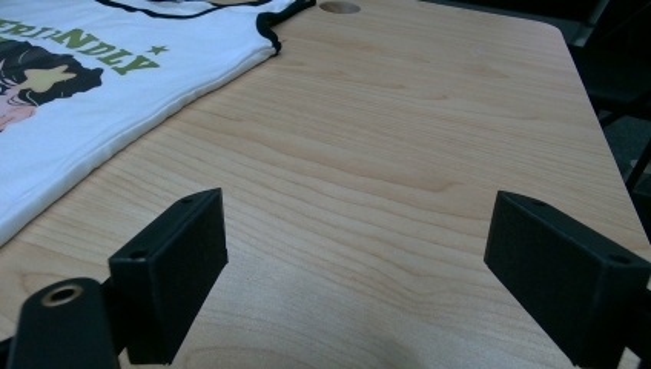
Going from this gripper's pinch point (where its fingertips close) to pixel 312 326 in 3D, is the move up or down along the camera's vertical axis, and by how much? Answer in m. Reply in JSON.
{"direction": "down", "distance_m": 0.043}

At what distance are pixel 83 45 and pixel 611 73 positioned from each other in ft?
4.03

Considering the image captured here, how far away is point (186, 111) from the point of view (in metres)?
0.22

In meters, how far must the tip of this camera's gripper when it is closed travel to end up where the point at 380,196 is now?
0.06

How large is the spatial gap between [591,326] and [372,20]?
1.199 feet

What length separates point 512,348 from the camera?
0.391 ft

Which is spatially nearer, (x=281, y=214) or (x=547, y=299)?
(x=547, y=299)

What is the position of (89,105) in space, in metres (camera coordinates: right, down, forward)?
(-0.148, -0.050, 0.209)

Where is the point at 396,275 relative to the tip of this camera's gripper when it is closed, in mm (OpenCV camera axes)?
(21, 29, 26)

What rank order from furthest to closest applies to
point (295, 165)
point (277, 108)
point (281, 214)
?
1. point (277, 108)
2. point (295, 165)
3. point (281, 214)

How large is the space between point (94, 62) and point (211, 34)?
96 mm

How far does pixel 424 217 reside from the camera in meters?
0.16

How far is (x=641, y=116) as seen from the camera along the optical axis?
0.84 meters

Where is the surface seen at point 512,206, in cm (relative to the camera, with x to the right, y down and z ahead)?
(4.9, 0.6, 8.7)

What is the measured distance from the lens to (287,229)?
152 millimetres

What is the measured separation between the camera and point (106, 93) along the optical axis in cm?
22.1

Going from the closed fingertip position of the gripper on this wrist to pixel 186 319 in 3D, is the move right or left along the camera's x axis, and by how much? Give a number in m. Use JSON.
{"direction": "left", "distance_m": 0.039}

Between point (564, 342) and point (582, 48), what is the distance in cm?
135.3

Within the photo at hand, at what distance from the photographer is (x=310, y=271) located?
13.7cm

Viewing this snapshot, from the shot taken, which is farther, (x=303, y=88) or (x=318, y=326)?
(x=303, y=88)

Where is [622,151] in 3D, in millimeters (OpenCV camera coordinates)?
(1201, -136, 1329)

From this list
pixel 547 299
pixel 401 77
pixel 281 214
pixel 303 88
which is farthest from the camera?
pixel 401 77

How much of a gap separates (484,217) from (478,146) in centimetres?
6.1

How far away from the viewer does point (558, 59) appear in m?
0.32

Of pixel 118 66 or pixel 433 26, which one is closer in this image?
pixel 118 66

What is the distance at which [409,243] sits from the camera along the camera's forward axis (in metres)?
0.15
